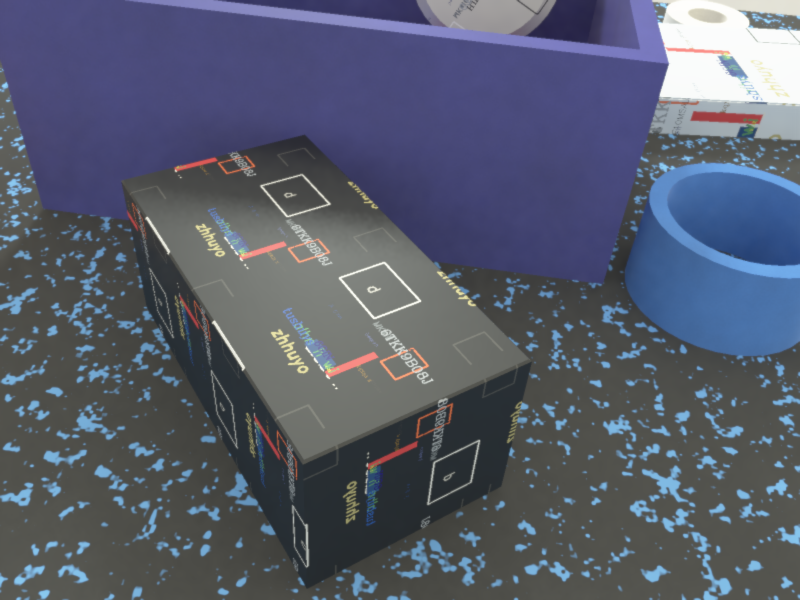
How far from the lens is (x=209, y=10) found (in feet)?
1.119

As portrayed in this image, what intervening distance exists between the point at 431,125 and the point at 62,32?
0.172 meters

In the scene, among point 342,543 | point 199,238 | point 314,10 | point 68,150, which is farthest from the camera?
point 314,10

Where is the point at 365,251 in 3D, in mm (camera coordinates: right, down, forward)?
(-13, -18, 300)

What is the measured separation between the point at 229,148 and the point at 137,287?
8.1 centimetres

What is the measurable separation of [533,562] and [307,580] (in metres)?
0.081

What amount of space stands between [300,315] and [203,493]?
3.30 inches

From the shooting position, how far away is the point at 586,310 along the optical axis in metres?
0.392

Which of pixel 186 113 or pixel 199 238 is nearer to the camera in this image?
pixel 199 238

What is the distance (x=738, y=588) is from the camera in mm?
283

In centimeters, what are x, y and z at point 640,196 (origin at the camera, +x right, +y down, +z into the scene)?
(14.3, -6.2, 47.2)

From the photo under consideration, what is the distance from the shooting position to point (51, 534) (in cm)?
28.3

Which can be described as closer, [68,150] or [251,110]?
[251,110]

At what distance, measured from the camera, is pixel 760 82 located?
1.771 feet

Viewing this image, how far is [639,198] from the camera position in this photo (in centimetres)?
47.0

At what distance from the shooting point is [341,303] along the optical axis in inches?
10.91

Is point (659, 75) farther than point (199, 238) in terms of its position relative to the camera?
Yes

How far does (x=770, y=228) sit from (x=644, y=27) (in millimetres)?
132

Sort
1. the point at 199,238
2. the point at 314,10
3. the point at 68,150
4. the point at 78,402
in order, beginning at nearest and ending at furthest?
1. the point at 199,238
2. the point at 78,402
3. the point at 68,150
4. the point at 314,10

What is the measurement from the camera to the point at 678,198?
1.339ft

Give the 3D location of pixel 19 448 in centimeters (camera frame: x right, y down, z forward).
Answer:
(-14.9, 5.8, 31.0)

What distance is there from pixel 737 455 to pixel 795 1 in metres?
0.876

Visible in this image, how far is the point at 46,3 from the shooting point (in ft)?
1.146
